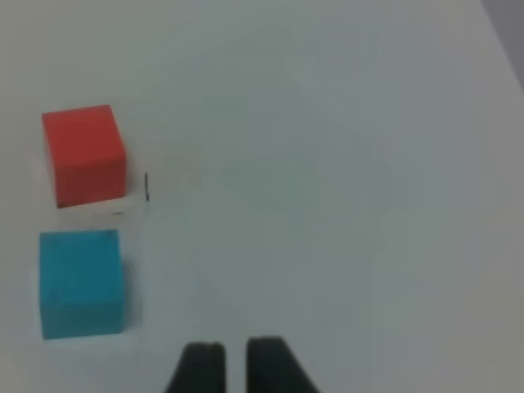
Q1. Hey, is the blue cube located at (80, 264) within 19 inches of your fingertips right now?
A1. Yes.

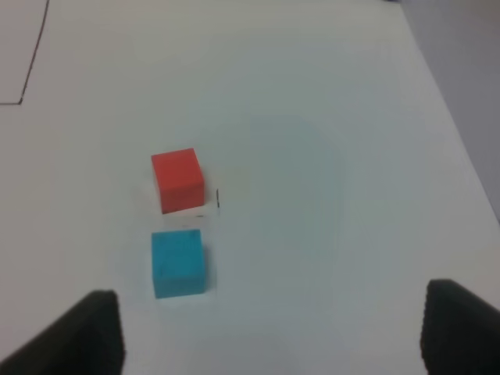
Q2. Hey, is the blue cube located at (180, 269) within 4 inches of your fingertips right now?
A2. No.

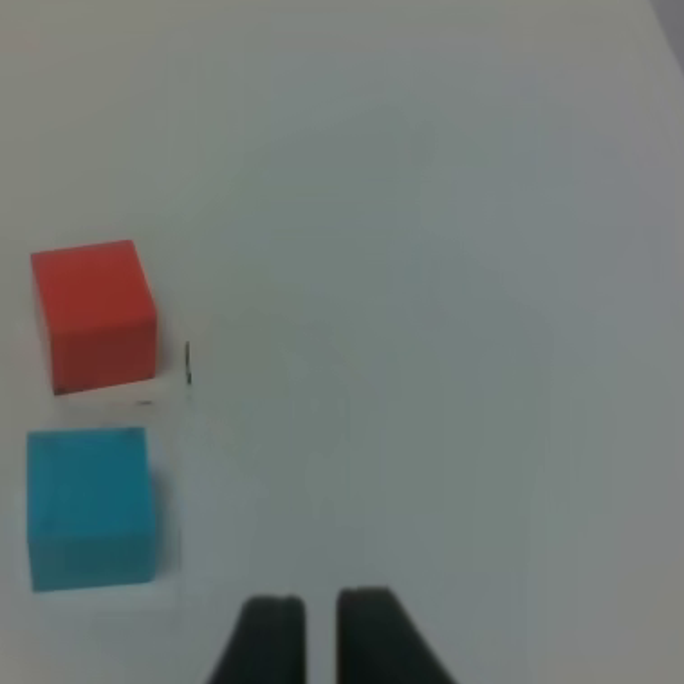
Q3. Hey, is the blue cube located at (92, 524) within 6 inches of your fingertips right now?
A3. No.

